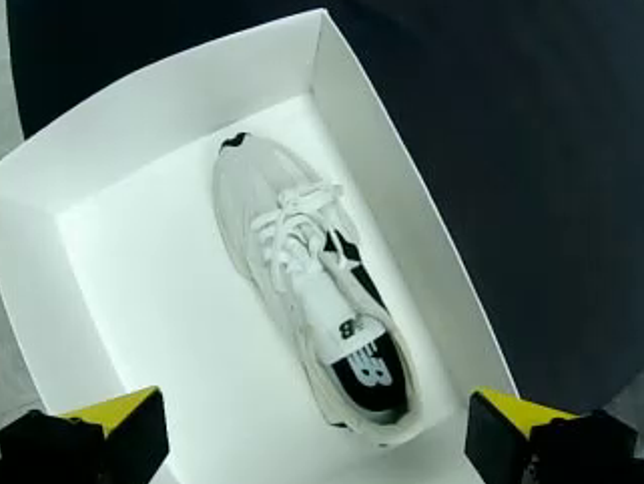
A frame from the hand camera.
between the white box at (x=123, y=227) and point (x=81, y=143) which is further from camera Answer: The white box at (x=123, y=227).
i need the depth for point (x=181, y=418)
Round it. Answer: Roughly 37 cm.
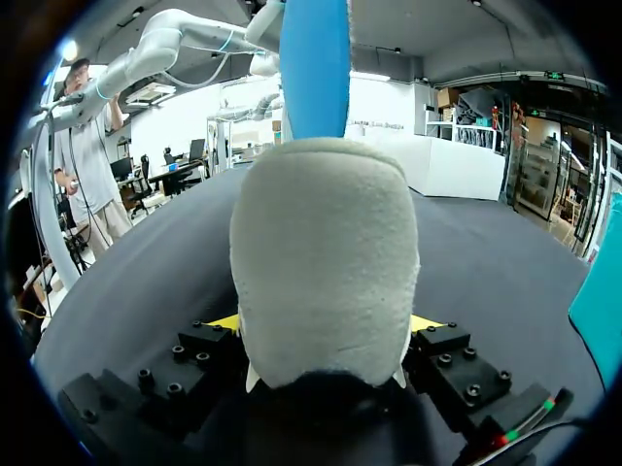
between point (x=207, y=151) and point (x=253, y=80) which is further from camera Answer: Point (x=253, y=80).
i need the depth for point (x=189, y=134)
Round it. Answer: Roughly 367 cm.
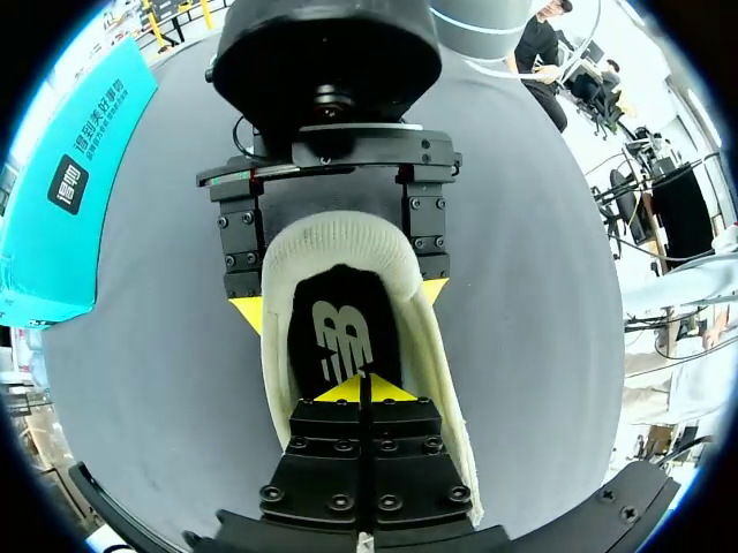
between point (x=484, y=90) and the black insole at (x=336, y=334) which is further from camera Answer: Point (x=484, y=90).
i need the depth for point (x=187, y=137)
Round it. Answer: Roughly 18 cm.
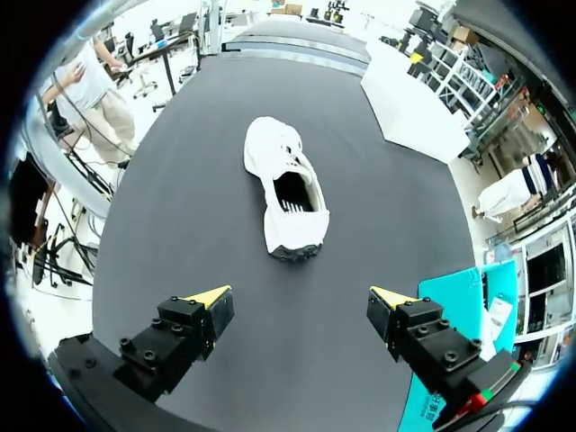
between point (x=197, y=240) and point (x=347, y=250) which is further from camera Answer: Point (x=347, y=250).
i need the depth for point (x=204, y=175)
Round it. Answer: Roughly 33 cm.
